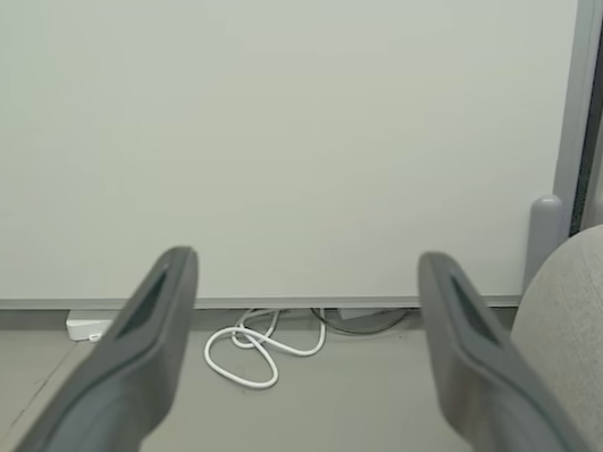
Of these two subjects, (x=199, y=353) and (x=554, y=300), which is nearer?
(x=554, y=300)

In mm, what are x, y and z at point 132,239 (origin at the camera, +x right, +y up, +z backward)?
(-256, -20, -841)

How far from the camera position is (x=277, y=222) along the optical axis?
0.798 meters

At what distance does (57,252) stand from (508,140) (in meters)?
0.680

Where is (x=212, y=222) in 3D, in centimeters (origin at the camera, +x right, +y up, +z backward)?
(-12.9, 0.5, -81.0)

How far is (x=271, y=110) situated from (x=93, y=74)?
236 millimetres

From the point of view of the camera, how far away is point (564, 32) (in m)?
0.638

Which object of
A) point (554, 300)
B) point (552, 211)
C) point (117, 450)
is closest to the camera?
point (117, 450)

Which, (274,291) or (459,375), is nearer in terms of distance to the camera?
(459,375)

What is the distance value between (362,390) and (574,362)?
446 millimetres

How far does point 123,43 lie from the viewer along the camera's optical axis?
70.3 centimetres

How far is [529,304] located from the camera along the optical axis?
0.483 meters

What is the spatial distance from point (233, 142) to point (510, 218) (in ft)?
1.285

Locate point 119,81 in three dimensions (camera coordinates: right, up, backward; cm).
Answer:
(-23.6, 18.7, -72.6)

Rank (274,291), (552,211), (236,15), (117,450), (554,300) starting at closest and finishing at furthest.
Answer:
(117,450) < (554,300) < (236,15) < (552,211) < (274,291)

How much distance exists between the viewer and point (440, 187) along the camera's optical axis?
2.451 ft

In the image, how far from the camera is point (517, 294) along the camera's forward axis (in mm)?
817

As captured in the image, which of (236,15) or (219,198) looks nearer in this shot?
(236,15)

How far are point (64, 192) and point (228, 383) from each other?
0.368m

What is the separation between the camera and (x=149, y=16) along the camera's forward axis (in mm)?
683

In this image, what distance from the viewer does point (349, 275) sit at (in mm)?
829

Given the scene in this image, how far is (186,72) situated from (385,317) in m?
0.491

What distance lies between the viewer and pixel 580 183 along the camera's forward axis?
2.410 feet
